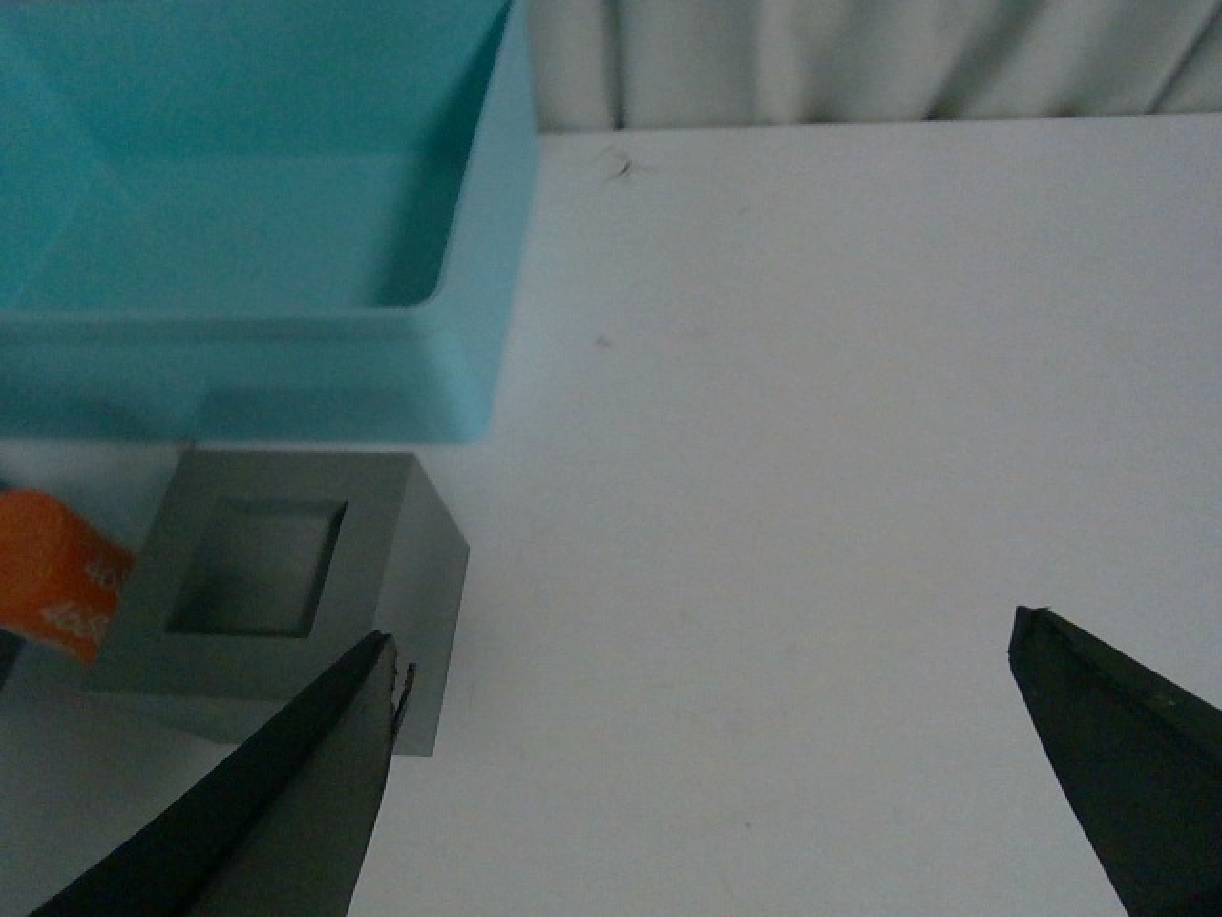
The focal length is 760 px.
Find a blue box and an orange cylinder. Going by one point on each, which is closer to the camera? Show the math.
Blue box: at (264, 199), depth ≈ 48.2 cm
Orange cylinder: at (62, 572), depth ≈ 26.9 cm
Depths: 26.9 < 48.2
Closer to the camera: orange cylinder
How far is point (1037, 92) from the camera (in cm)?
44.9
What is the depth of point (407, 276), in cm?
43.5
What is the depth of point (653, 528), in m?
0.343
